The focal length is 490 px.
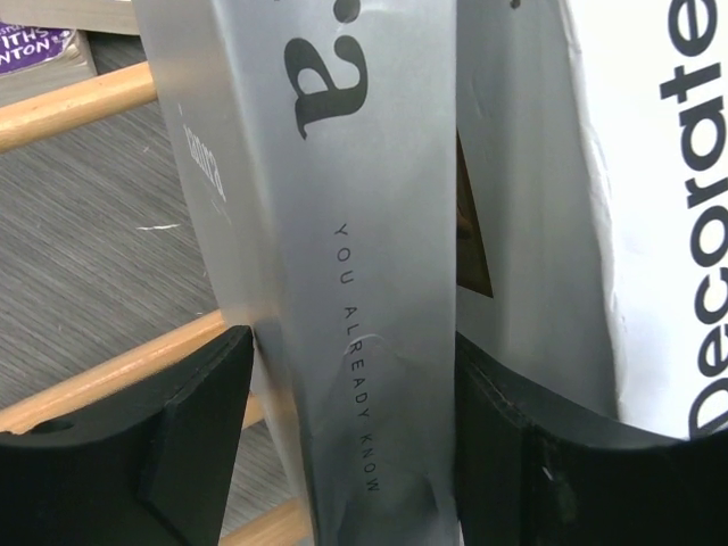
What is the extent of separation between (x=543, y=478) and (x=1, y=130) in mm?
206

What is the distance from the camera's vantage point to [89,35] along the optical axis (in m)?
0.332

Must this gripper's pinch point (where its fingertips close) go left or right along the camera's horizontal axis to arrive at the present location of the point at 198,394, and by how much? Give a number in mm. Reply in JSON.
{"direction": "left", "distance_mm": 27}

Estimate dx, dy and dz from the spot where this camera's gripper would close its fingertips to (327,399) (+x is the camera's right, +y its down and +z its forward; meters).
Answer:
(-0.001, 0.006, -0.049)

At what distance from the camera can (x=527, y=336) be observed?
4.85 inches

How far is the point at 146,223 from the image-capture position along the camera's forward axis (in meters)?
0.300

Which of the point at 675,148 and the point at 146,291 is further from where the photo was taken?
the point at 146,291

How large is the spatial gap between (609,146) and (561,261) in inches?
1.05

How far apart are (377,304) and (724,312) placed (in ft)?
0.231

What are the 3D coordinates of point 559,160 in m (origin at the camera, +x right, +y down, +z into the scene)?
(0.036, -0.021, 0.091)

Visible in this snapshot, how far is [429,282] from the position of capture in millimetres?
97

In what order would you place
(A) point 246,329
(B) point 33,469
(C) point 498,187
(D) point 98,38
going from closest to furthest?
(B) point 33,469
(C) point 498,187
(A) point 246,329
(D) point 98,38

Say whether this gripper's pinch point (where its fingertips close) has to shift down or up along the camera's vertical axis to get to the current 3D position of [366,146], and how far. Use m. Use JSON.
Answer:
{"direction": "up", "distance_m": 0.041}

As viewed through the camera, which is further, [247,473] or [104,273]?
[104,273]

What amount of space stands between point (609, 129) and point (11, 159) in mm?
341

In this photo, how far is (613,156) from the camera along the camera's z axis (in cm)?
8.4

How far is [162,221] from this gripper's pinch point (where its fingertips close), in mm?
200

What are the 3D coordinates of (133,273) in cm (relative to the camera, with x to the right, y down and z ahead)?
(-13.7, 0.0, 28.9)

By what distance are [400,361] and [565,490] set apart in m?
0.045

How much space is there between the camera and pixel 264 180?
0.080 metres

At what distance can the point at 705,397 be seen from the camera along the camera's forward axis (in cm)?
10.4

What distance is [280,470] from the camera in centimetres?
26.9

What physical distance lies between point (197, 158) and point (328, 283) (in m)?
0.064

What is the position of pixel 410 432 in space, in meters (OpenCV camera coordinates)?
(0.010, 0.036, 0.110)

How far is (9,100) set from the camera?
0.302 meters

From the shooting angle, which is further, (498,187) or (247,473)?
(247,473)

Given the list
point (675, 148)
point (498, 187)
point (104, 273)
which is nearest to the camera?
point (675, 148)
